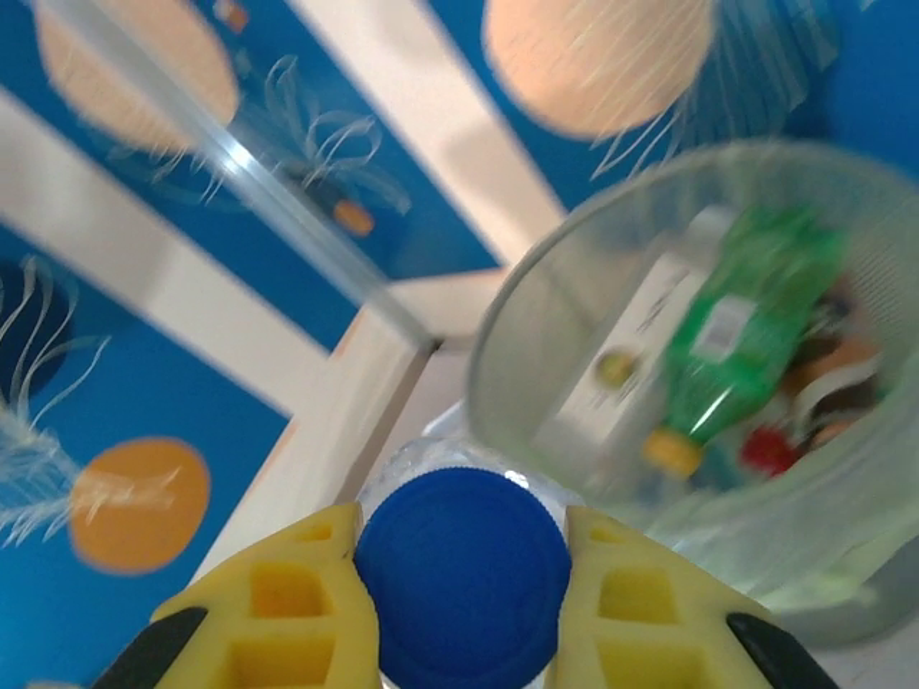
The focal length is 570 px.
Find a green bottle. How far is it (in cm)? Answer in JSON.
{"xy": [728, 352], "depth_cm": 29.2}
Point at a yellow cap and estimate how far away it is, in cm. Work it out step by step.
Location: (671, 451)
Edge pixels: (647, 439), (698, 465)
Size in the image = √((698 − 647)² + (465 − 439)²) = 57 px
Real size ≈ 3.0 cm
Depth = focal length × real size / size in the image = 570 × 3.0 / 57 = 30.0 cm
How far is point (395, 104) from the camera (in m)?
0.561
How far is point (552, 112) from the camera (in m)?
0.489
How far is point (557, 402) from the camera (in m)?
0.359
